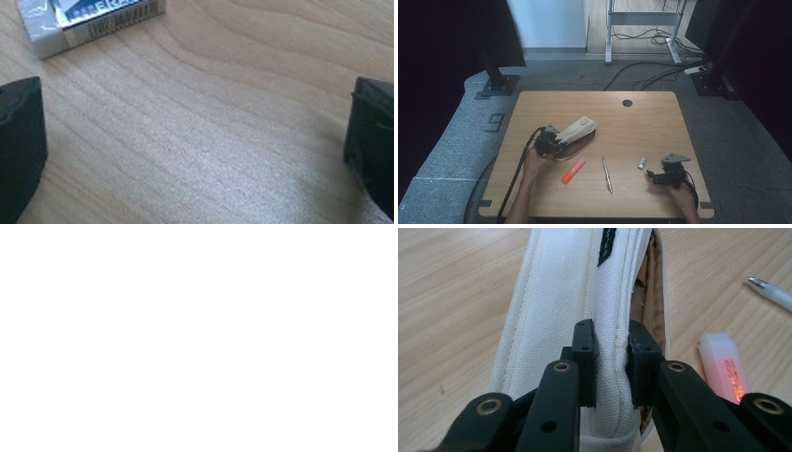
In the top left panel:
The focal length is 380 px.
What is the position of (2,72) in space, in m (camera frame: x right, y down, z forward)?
(-0.060, -0.012, 0.110)

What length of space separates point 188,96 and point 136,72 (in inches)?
0.69

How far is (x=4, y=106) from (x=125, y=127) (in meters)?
0.04

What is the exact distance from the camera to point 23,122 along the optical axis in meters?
0.07

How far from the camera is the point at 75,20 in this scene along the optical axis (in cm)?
10.8

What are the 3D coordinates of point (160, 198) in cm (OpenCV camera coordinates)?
(-1.0, 2.2, 10.0)

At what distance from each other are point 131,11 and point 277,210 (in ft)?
0.23

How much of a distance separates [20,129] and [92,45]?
49 mm

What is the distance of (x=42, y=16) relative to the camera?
4.21 inches

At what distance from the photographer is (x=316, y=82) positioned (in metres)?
0.12

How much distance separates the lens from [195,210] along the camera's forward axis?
0.329 ft

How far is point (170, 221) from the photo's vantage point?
98mm

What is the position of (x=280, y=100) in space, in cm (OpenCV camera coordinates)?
(2.4, -0.4, 11.4)

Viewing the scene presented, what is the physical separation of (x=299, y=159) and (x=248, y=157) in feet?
0.04

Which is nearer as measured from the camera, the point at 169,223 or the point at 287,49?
the point at 169,223

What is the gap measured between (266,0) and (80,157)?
3.10 inches

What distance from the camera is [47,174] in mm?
100

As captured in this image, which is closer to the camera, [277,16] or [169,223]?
[169,223]

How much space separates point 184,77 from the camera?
0.375ft

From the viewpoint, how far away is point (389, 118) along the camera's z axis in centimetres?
7.9
